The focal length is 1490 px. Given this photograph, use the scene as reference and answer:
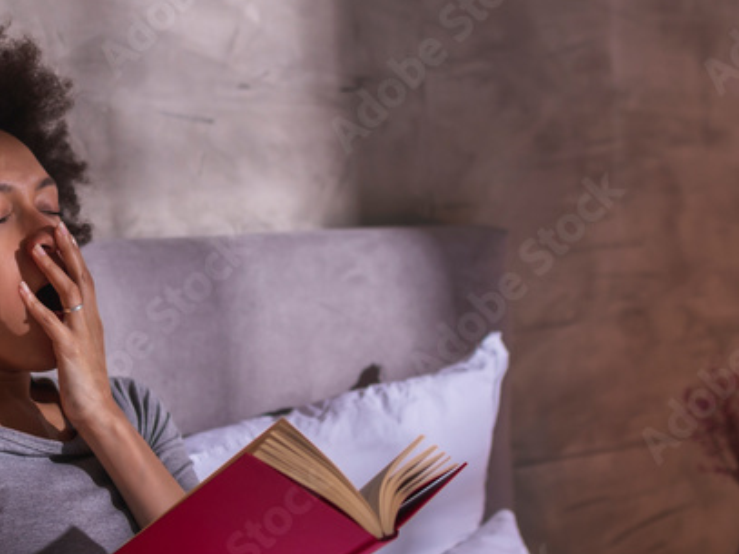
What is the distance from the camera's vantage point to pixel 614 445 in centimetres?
280

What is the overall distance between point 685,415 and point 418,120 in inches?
34.1

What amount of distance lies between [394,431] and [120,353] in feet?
1.32

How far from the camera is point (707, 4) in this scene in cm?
296

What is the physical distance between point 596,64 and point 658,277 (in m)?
0.43

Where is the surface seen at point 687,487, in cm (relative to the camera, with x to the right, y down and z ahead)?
(62, 42, 293)

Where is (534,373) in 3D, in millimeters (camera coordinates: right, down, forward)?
(295, 173, 2665)

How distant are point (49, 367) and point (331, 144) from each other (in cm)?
85

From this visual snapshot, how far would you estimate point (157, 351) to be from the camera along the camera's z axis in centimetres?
204

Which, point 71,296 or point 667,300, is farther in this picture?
point 667,300

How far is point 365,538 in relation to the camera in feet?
3.82

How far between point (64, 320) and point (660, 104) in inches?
60.6

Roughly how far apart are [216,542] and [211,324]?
3.00 ft

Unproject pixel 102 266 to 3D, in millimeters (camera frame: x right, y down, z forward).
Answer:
(-358, -15, 1981)

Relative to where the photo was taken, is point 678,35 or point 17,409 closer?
point 17,409

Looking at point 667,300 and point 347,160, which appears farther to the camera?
point 667,300

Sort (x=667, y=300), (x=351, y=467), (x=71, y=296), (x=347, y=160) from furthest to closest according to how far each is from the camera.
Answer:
(x=667, y=300) → (x=347, y=160) → (x=351, y=467) → (x=71, y=296)

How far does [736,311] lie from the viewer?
304 centimetres

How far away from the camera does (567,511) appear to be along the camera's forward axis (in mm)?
2714

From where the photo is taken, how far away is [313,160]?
240 cm

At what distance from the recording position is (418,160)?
2515 millimetres

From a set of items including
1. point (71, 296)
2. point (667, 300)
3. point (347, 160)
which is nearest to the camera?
point (71, 296)

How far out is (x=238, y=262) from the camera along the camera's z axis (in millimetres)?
2135
